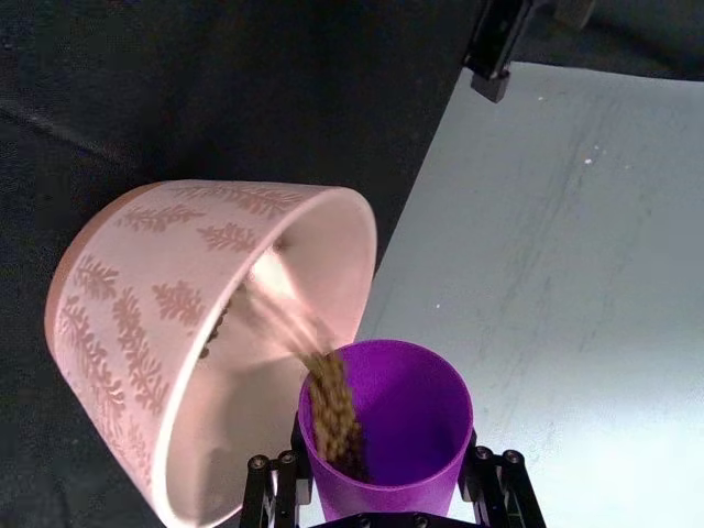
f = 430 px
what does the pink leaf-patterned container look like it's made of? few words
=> Glazed ceramic, by the look
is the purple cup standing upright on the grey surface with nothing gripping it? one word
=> No
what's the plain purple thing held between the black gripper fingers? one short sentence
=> It's a purple cup.
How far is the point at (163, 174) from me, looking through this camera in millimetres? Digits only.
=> 178
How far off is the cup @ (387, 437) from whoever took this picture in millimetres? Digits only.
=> 169
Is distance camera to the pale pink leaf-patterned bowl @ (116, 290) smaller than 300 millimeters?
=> yep
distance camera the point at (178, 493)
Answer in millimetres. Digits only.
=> 145
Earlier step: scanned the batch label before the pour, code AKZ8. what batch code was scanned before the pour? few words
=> Batch code AKZ8
